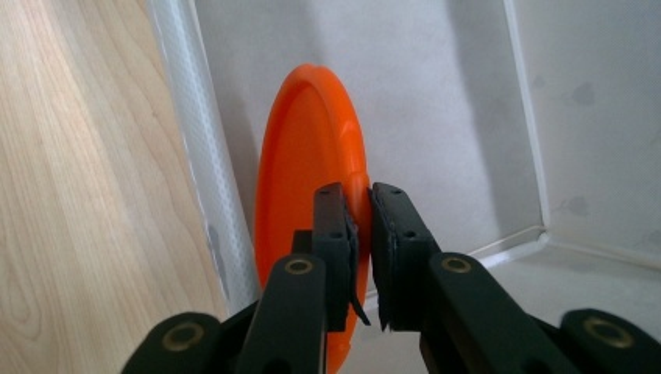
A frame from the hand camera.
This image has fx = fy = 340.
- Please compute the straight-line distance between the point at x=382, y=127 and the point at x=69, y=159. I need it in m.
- approximately 0.230 m
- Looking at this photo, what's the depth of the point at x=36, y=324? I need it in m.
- approximately 0.232 m
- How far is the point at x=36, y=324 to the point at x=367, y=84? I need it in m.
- approximately 0.296 m
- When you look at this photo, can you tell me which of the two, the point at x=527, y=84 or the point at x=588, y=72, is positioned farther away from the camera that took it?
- the point at x=527, y=84
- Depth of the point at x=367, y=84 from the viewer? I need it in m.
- approximately 0.276 m
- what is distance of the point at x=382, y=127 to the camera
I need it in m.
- approximately 0.281 m
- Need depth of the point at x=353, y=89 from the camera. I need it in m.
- approximately 0.274 m
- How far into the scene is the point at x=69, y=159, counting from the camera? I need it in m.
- approximately 0.231 m
